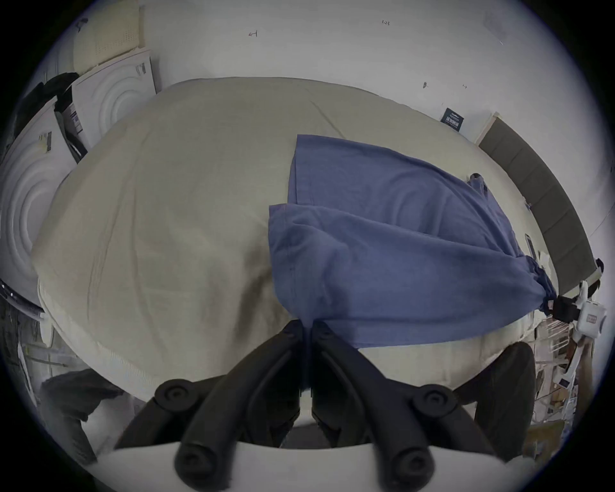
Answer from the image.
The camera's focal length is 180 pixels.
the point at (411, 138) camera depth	15.9 inches
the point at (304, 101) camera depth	16.2 inches
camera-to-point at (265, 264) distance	6.7 inches
